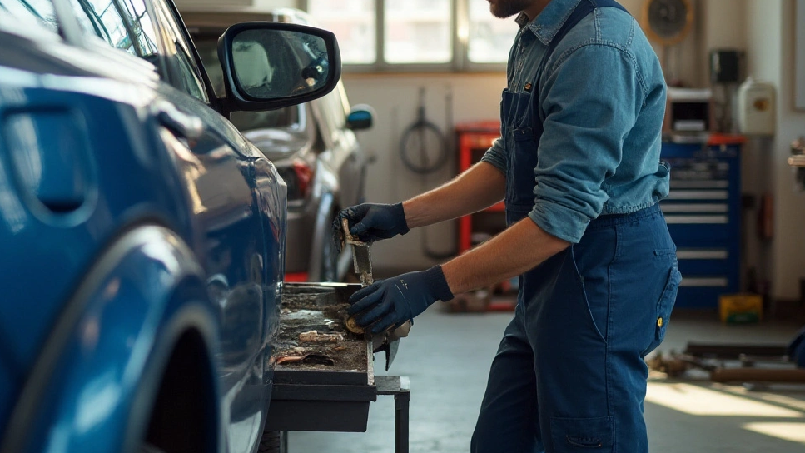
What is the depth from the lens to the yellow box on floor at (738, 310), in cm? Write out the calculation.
Edges: (718, 308), (762, 308)
Actual span across the line of sight ≈ 30.1 cm
Span in pixels = 762 − 718 = 44 px
Focal length ≈ 970 px
Distance from the camera = focal length × actual span / span in pixels = 970 × 30.1 / 44 = 663.6 cm
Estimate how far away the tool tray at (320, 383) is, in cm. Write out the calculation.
Edges: (320, 283), (320, 431)
Actual span across the line of sight ≈ 27.7 cm
Span in pixels = 431 − 283 = 148 px
Distance from the camera = focal length × actual span / span in pixels = 970 × 27.7 / 148 = 181.5 cm
